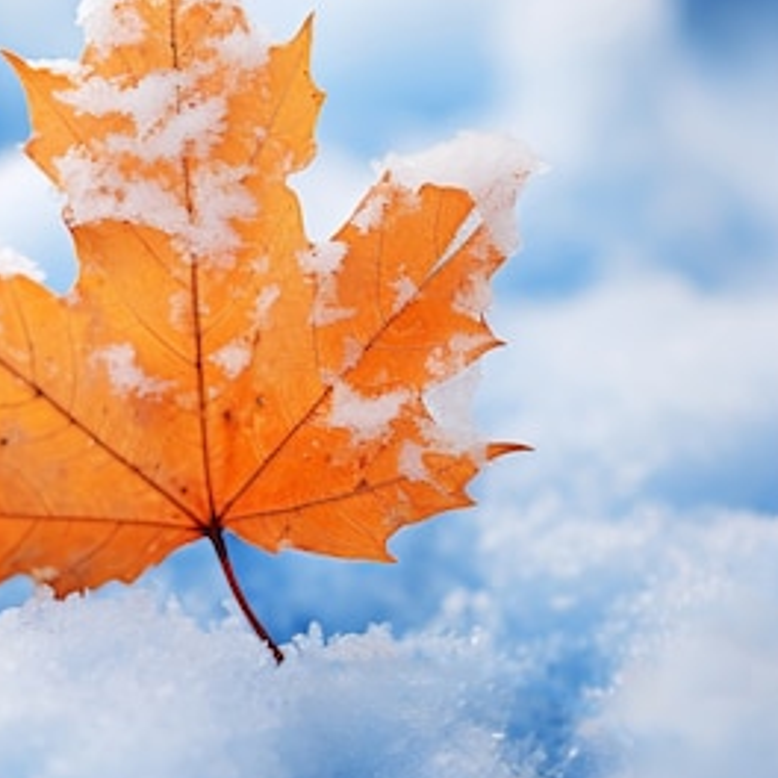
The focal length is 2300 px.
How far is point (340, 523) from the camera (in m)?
0.247
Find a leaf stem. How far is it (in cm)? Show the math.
Location: (237, 590)
Endpoints: (210, 526), (275, 658)
Size in the image = √((275 − 210)² + (658 − 526)²) = 147 px
True size ≈ 1.6 cm
Distance = focal length × true size ÷ size in the image = 2300 × 1.6 ÷ 147 = 25.0 cm
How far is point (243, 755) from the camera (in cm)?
22.2
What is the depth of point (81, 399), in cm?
24.0
